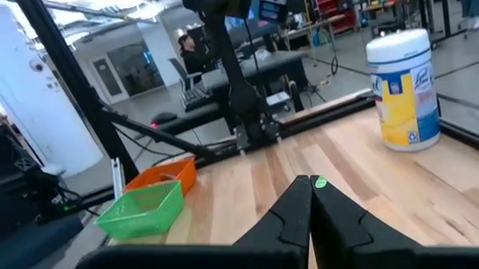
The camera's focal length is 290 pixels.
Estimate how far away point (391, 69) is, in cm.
49.6
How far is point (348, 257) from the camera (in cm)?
6.1
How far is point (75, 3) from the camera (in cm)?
411.2
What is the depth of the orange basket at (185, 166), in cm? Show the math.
True size ≈ 16.9 cm
Edges: (124, 190), (195, 175)
Apparent size = √((195 − 124)² + (190 − 175)²) = 73 px
Distance = focal length × true size / apparent size = 290 × 16.9 / 73 = 67.1 cm
